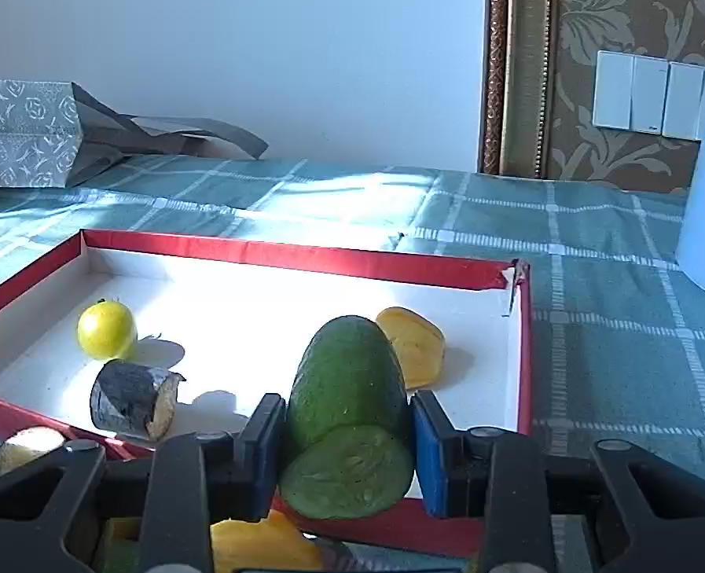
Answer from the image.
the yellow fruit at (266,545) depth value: 18.6 cm
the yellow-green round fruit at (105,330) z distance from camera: 29.5 cm
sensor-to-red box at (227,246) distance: 38.9 cm
